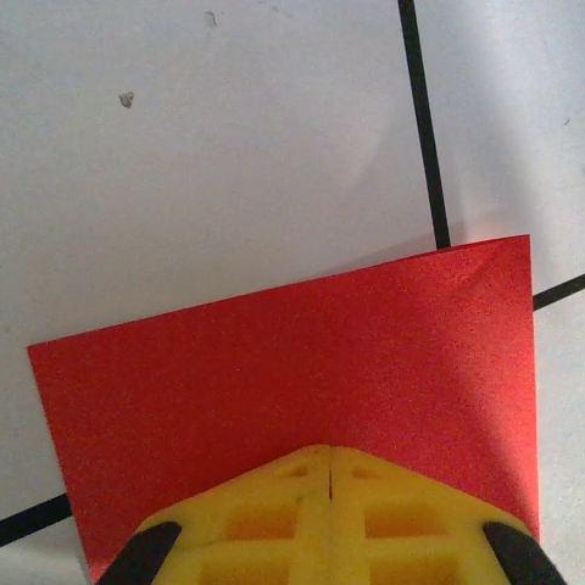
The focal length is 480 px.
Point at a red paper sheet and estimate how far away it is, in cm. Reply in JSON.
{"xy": [399, 360], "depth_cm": 9.2}
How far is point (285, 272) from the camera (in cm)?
8.6
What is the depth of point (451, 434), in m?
0.099
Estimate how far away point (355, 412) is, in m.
0.091
